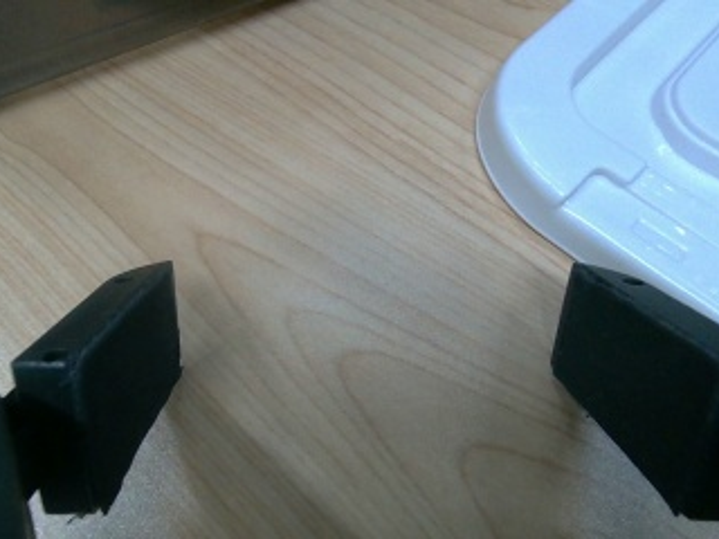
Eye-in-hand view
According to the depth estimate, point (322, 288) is 0.111m from the camera.
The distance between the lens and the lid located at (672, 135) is 0.125m.
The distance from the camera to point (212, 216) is 0.119m.
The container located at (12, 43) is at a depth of 0.124m.
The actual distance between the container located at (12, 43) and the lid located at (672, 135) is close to 0.173m.
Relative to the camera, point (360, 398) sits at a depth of 0.099m.
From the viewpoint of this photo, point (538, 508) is 0.092m away.
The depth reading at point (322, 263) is 0.114m.
